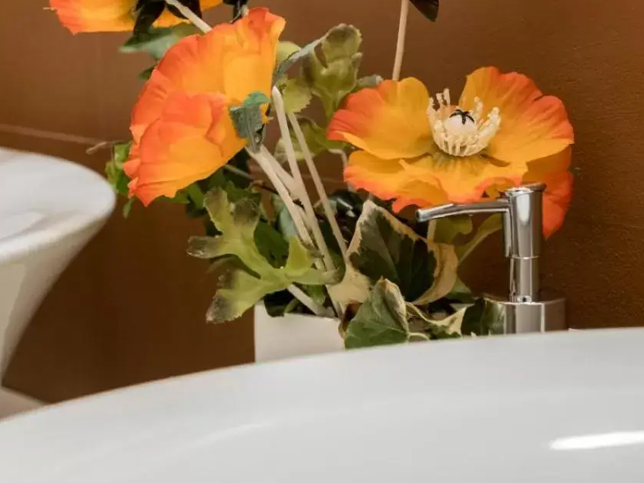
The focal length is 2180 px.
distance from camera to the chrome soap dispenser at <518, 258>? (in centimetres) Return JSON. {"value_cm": 85.4}
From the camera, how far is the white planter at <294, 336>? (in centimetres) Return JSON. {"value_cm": 89.7}
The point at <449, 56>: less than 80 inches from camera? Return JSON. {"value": true}
